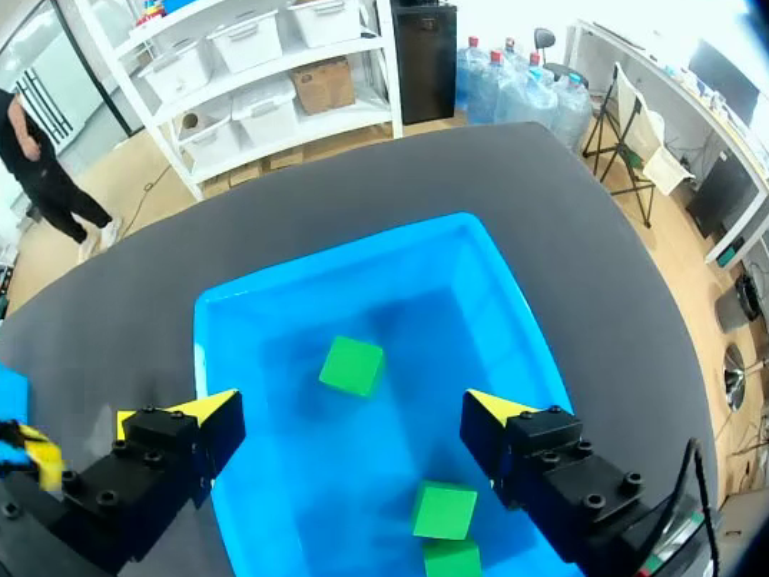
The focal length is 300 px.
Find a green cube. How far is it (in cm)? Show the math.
Position in the image: (351, 370)
Opposite edges: (328, 356), (377, 376)
Span in pixels = sqrt((377 - 328)^2 + (376 - 356)^2) = 53 px
Real span: about 3.0 cm
Distance from the camera = focal length * real span / span in pixels = 300 * 3.0 / 53 = 17.0 cm
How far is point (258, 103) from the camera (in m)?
1.083
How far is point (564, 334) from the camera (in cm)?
18.8
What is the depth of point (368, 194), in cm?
27.5
